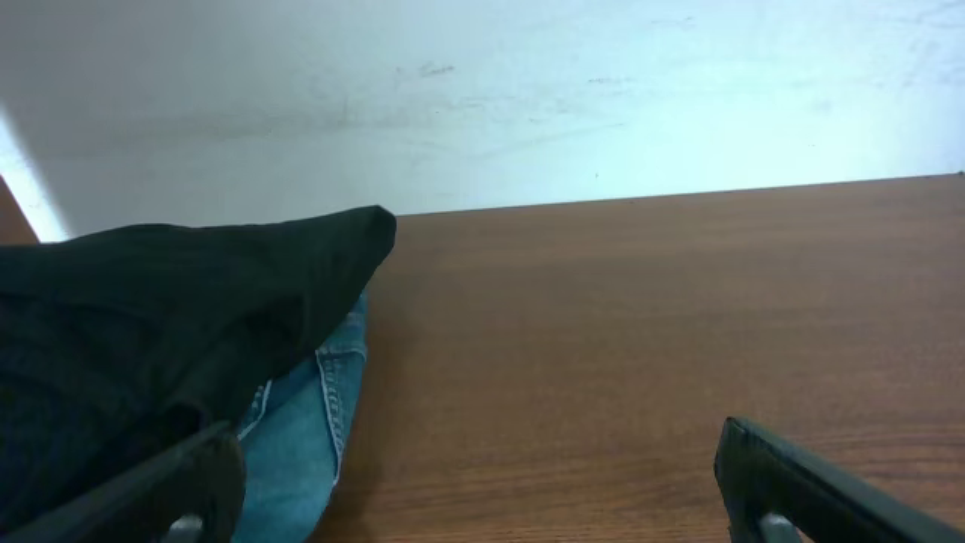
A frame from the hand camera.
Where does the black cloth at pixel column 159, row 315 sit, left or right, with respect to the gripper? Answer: left
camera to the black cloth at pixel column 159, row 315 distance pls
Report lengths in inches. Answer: 9.7
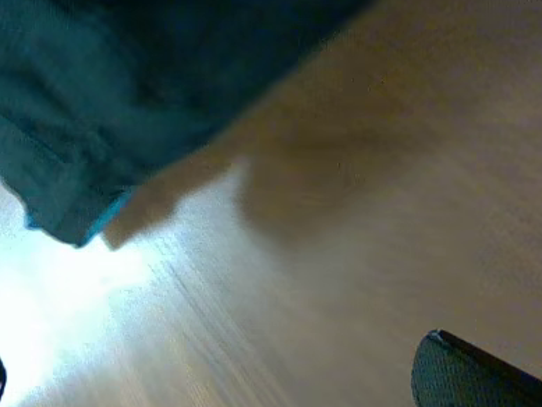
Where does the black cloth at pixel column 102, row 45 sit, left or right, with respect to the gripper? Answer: left
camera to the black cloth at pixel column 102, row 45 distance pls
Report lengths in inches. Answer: 8.0
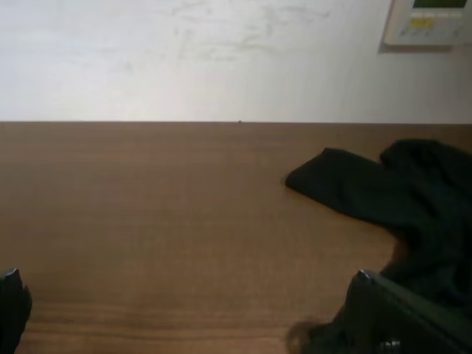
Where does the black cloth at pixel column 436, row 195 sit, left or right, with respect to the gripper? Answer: right
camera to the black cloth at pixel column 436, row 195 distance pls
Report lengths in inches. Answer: 16.0
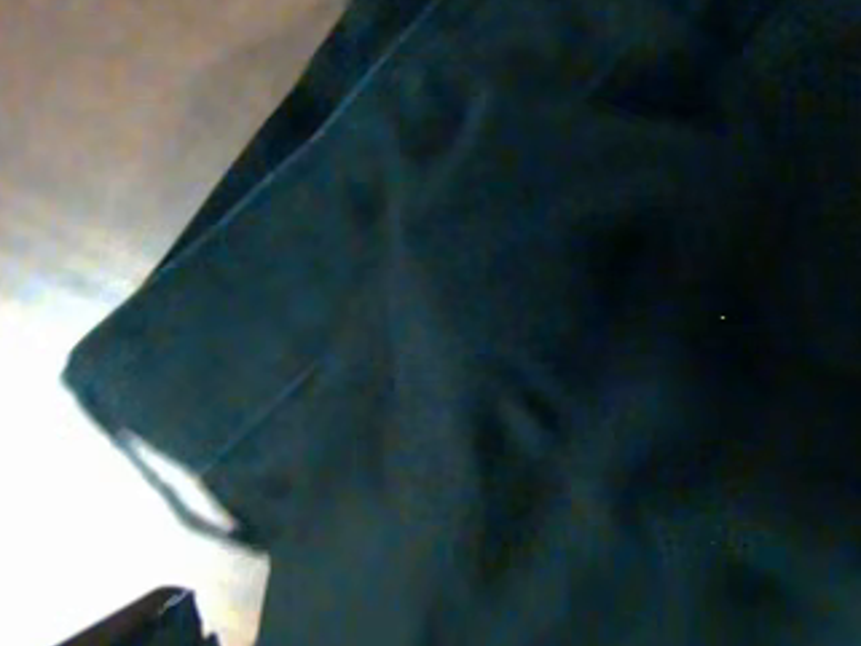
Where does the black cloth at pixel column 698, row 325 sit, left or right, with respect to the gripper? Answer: right
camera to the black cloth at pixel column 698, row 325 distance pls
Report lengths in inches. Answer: 8.9
